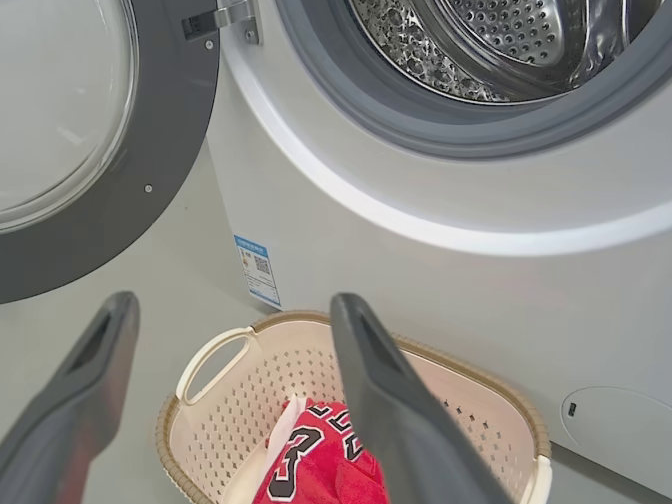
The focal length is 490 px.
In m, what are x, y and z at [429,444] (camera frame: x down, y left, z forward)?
(0.030, -0.014, 0.079)

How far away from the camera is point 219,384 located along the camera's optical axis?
1.671 ft

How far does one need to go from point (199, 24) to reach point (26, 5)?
0.562ft

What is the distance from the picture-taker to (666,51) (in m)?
0.35

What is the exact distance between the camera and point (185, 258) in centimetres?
98.4

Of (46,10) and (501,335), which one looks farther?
(501,335)

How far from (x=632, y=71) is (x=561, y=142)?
0.07m

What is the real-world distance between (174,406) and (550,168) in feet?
1.25

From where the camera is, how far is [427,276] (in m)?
0.53

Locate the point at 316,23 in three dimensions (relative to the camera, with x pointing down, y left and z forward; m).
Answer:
(-0.210, 0.021, 0.480)

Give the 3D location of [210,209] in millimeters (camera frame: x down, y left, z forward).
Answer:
(-103, 294, 1137)

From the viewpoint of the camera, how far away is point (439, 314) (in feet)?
1.81

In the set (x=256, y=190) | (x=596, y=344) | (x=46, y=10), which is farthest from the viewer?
(x=256, y=190)

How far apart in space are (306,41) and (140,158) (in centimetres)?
19.6

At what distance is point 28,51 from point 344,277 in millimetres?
406

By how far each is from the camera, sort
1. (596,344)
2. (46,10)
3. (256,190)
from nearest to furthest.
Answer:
(46,10), (596,344), (256,190)

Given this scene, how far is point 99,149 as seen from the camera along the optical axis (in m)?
0.44

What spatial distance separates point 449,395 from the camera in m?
0.50

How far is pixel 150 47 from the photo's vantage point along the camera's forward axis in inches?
17.44

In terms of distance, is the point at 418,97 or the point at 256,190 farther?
the point at 256,190

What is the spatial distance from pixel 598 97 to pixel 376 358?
1.164 feet

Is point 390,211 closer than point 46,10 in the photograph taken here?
No

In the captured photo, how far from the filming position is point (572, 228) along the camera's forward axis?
44.0 centimetres
